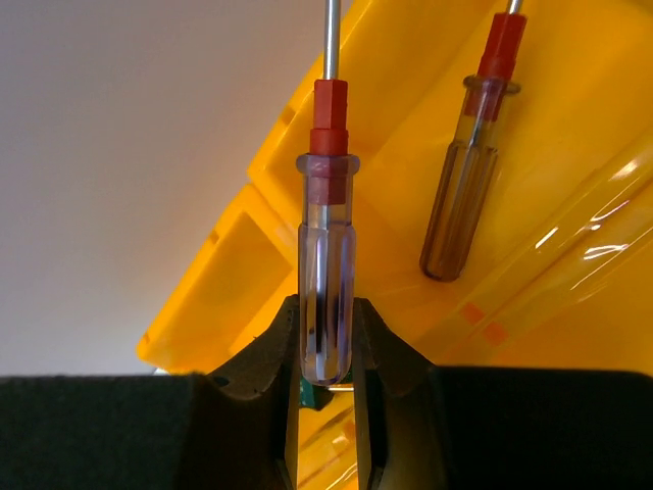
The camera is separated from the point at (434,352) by 13.7 cm.
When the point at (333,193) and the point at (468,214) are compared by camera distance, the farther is the point at (468,214).
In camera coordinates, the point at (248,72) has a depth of 25.3 cm.
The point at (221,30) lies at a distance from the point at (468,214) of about 17.8 cm.
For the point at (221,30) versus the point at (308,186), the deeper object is the point at (221,30).
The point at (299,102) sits 17.5 cm from the camera.
